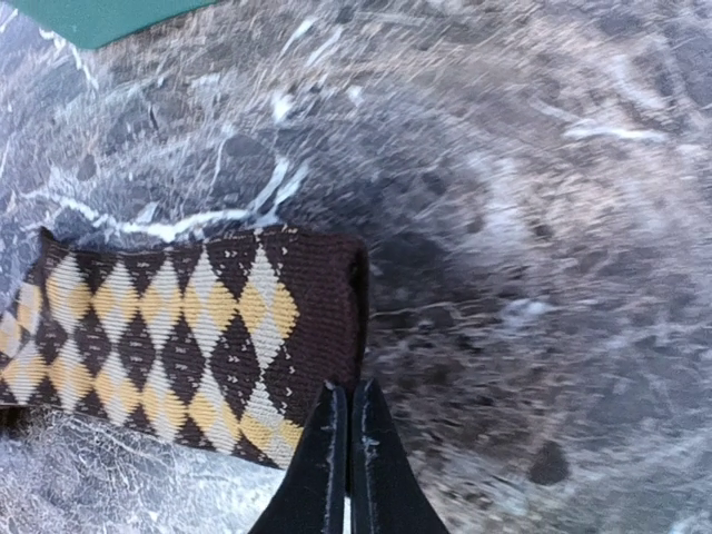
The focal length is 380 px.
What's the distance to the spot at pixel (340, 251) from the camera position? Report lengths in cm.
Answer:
11.2
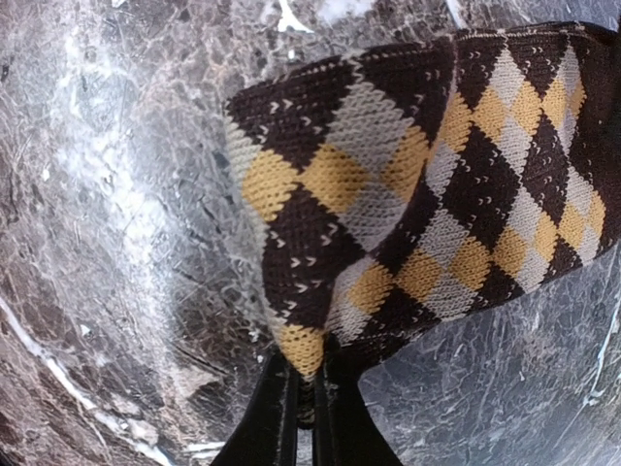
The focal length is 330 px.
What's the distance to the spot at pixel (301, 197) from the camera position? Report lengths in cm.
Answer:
6.1
